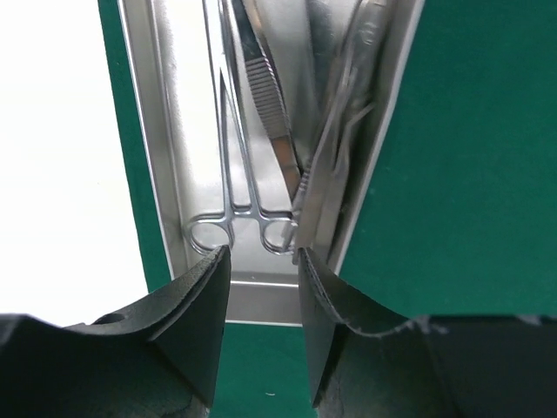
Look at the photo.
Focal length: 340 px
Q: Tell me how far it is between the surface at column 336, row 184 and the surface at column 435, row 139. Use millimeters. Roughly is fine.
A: 50 millimetres.
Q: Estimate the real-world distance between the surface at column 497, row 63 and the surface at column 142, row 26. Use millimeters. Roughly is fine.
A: 139 millimetres.
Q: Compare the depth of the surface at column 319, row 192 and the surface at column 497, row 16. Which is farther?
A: The surface at column 319, row 192.
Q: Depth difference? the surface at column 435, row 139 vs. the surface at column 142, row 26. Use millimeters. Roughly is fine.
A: 32 millimetres.
